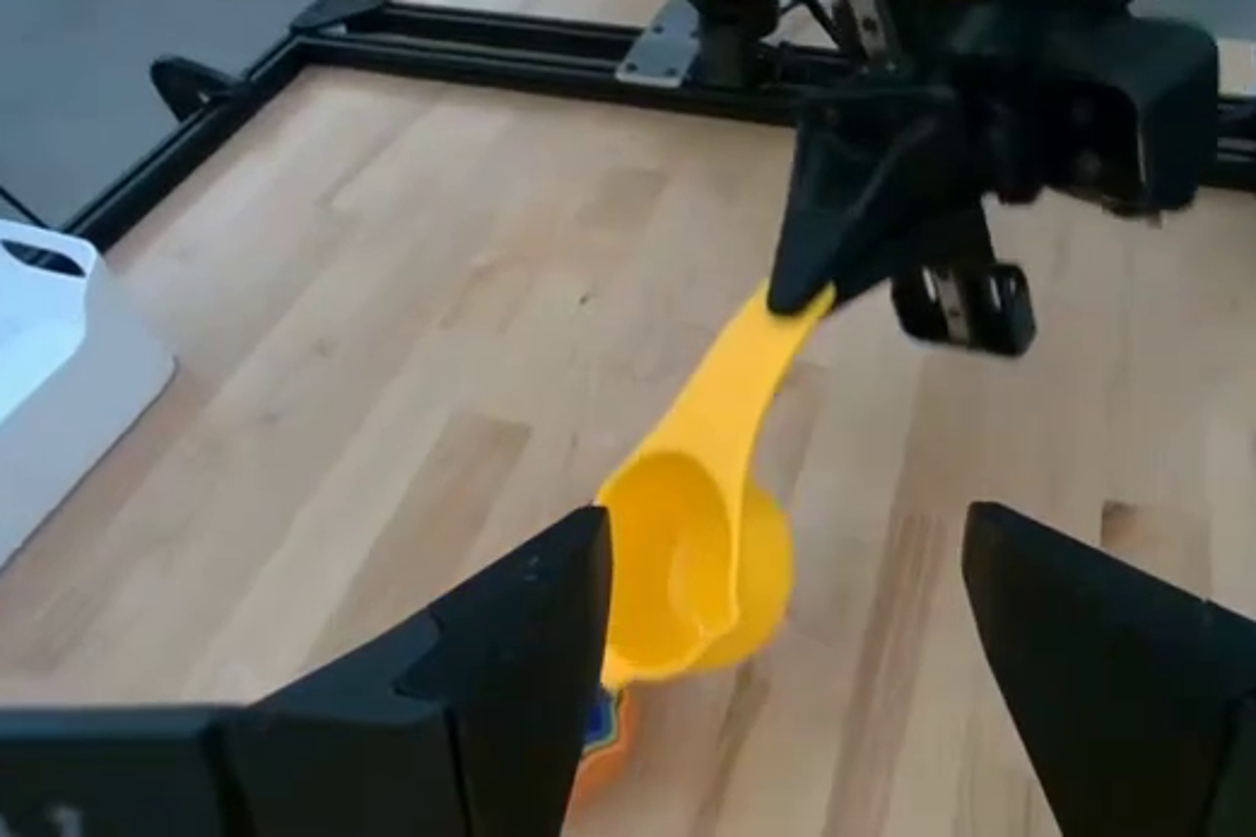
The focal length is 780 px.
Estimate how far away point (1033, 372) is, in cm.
41.4
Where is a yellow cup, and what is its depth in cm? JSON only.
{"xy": [697, 522], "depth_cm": 24.8}
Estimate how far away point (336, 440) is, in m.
0.415
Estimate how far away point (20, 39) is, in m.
2.468
